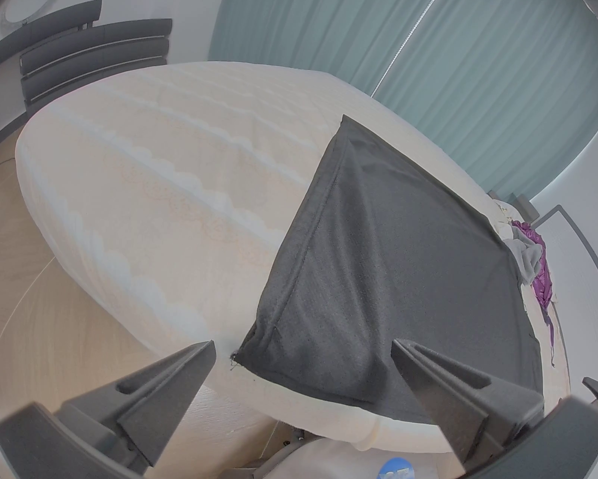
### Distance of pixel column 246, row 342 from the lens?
9.3 centimeters

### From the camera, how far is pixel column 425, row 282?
16.3 centimeters

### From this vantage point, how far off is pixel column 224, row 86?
27.9 centimeters

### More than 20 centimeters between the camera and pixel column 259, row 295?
no

